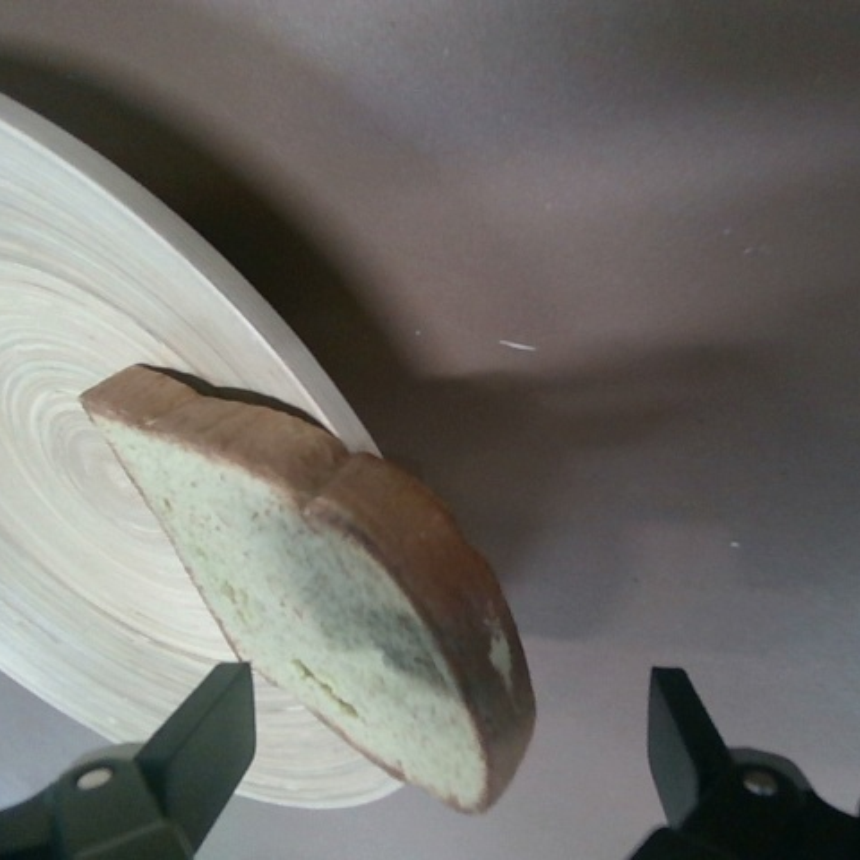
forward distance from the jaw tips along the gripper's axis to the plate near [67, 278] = 0.053 m
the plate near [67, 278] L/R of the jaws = left
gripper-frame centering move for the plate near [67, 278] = left 0.119 m, then up 0.100 m
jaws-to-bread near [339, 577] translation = left 0.026 m, then up 0.028 m, then back 0.005 m
